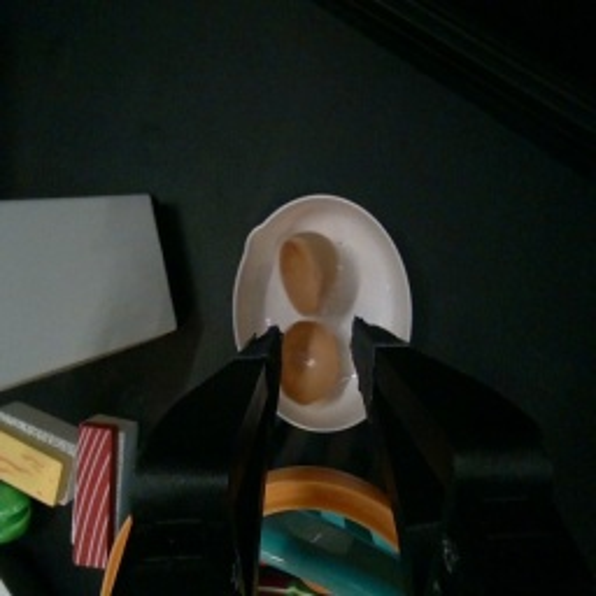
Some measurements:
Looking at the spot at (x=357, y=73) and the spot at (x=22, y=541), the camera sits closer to the spot at (x=357, y=73).
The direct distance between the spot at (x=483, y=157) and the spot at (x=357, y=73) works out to 87 mm.
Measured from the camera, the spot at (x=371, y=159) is 231 mm away.
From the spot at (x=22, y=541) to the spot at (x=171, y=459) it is 293 mm.
